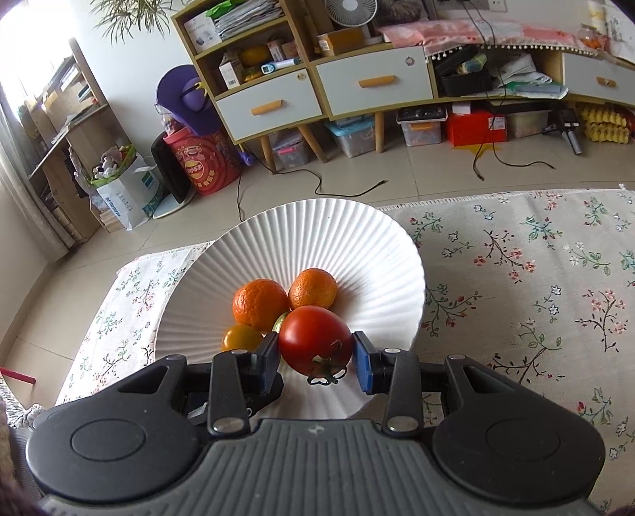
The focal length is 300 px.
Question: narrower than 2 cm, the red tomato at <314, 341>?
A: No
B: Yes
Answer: A: No

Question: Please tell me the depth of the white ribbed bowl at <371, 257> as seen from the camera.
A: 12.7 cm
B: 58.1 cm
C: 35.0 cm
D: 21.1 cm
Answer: D: 21.1 cm

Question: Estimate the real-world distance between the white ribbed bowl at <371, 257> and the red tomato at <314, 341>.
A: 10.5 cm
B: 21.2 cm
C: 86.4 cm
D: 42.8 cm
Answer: A: 10.5 cm

